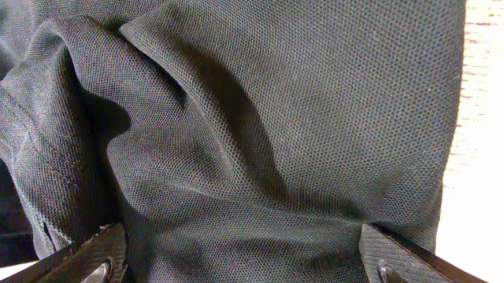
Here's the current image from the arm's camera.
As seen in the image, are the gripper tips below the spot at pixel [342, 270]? No.
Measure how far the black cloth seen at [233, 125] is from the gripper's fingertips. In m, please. The black cloth seen at [233, 125] is 0.041 meters away.
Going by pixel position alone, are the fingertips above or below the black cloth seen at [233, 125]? In the image, the fingertips are below the black cloth seen at [233, 125].
